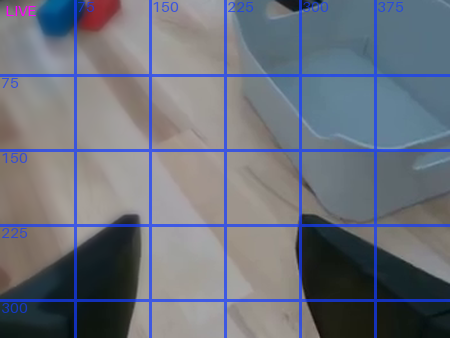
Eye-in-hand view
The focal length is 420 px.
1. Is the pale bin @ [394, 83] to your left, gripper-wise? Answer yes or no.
No
